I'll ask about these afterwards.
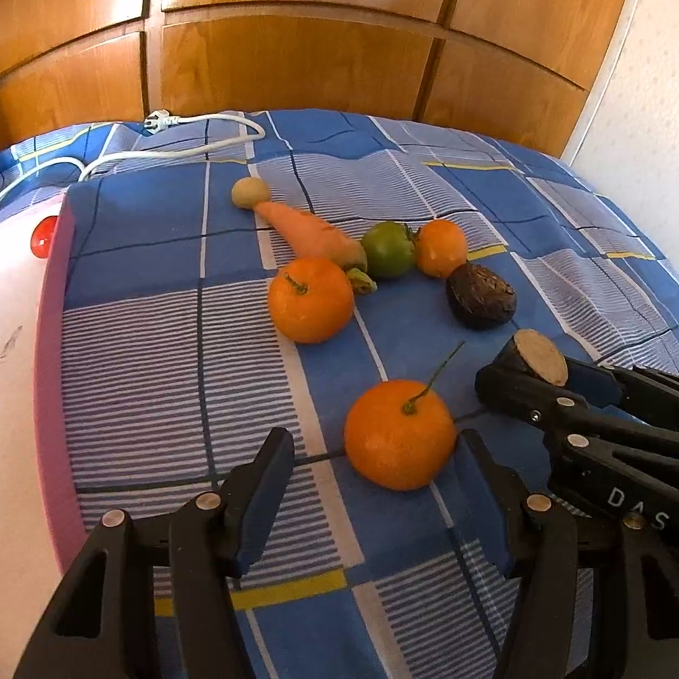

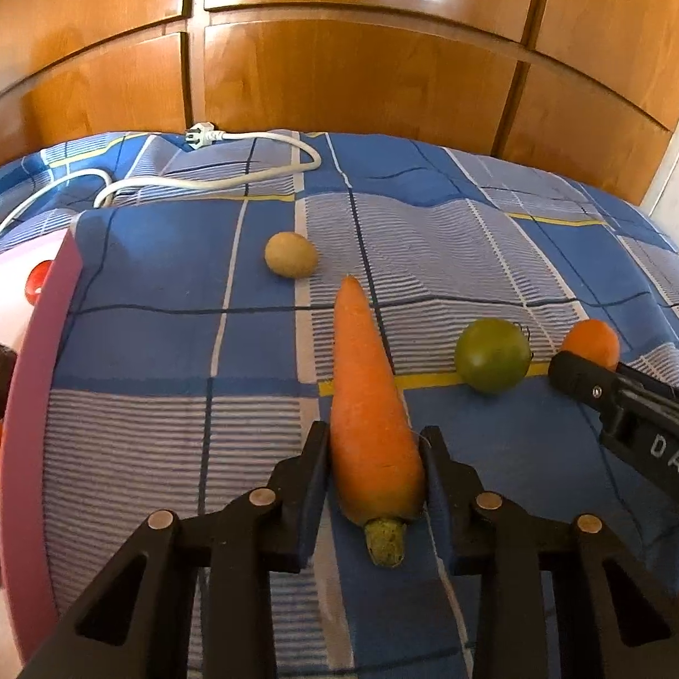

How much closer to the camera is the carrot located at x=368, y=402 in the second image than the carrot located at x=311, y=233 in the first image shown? 0.06 metres.
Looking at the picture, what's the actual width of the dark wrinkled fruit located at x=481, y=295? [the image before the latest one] 0.04 metres.
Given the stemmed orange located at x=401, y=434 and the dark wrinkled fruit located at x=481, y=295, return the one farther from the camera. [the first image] The dark wrinkled fruit.
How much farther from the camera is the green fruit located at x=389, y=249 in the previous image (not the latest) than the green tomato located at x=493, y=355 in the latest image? 0.05 metres.
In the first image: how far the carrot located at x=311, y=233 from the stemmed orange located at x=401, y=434 0.12 metres.
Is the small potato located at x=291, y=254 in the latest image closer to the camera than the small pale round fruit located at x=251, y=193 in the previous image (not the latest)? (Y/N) Y.
